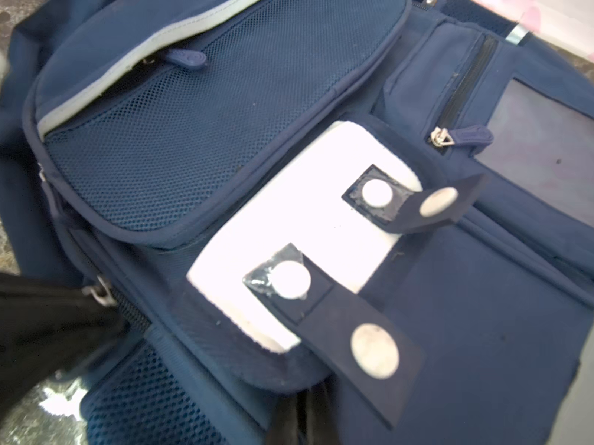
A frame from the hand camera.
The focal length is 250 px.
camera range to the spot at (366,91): 17 cm
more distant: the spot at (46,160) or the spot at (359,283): the spot at (46,160)
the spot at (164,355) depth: 11 cm
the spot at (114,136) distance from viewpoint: 13 cm
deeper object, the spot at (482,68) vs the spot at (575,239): the spot at (482,68)
